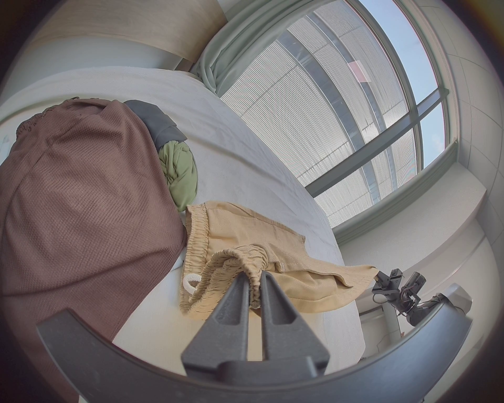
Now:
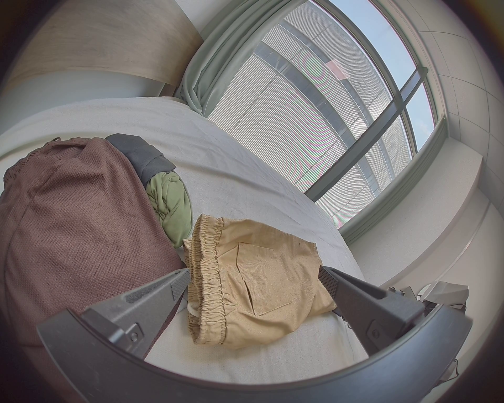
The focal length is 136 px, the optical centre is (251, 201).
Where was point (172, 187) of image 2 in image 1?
[182, 155]
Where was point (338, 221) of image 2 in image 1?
[333, 221]
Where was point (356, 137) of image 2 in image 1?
[366, 141]
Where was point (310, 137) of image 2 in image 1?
[320, 133]
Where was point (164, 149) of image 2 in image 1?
[176, 121]
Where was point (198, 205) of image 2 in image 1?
[203, 177]
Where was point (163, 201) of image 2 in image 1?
[173, 166]
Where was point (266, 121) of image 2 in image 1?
[279, 110]
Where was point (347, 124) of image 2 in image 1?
[359, 128]
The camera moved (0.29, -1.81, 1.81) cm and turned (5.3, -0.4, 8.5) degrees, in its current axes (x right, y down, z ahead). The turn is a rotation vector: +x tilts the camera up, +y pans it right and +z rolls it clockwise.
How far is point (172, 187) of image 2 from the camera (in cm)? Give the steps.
Same point in image 1: (182, 155)
Lens distortion: too large to triangulate
Depth by eye ≈ 20.5 cm
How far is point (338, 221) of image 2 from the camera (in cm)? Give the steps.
Same point in image 1: (333, 221)
Lens distortion: too large to triangulate
Depth by eye ≈ 165.0 cm
